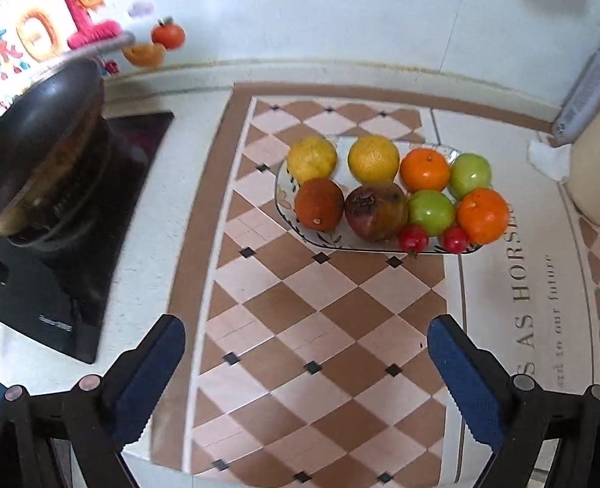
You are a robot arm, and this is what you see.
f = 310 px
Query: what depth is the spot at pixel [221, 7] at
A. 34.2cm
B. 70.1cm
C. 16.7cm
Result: A
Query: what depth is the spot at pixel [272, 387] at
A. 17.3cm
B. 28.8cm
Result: B
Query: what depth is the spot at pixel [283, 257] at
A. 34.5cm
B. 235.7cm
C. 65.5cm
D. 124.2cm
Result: A
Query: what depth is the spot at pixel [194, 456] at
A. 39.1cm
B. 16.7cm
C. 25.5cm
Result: C
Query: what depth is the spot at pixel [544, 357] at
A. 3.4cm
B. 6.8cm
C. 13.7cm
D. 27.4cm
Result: D
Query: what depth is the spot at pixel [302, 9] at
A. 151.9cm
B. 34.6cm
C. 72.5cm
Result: B
